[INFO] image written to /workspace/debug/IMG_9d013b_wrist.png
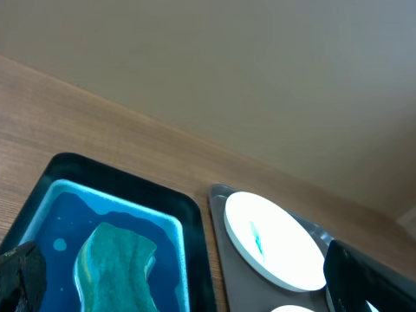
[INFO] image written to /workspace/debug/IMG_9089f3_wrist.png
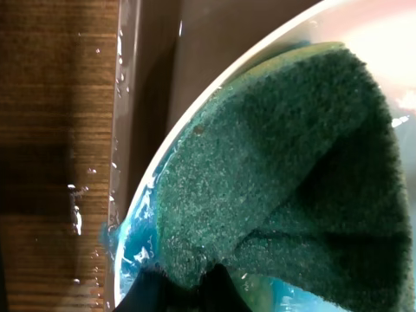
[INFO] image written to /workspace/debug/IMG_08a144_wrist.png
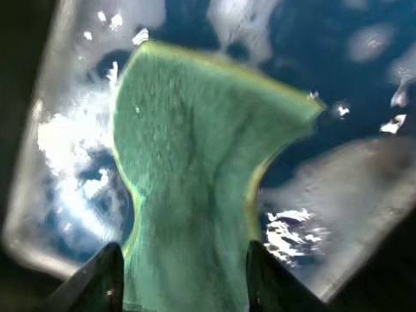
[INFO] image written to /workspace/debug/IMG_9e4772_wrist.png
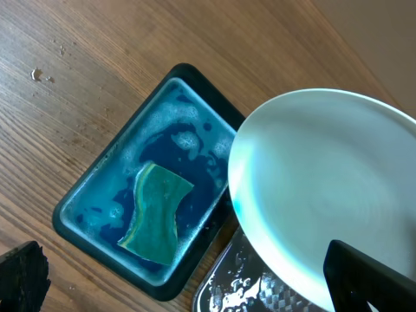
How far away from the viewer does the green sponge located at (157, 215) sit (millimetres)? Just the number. 375
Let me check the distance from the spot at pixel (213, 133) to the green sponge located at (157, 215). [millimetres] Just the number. 147
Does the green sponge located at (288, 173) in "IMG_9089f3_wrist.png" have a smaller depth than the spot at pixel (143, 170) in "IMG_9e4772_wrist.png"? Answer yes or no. yes
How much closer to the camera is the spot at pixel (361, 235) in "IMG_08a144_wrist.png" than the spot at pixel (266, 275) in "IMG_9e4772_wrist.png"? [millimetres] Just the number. 315
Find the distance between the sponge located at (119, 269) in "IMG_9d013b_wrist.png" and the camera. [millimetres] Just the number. 239
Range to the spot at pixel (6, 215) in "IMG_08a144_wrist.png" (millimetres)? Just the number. 130
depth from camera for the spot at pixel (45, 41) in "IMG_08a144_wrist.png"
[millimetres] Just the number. 103
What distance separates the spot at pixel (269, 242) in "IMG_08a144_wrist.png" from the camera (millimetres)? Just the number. 140
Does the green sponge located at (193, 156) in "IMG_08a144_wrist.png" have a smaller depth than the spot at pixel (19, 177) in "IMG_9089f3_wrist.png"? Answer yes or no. no
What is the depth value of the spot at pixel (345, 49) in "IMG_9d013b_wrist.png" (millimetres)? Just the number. 622
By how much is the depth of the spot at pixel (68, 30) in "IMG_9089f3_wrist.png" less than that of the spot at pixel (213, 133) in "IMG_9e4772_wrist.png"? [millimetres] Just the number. 349
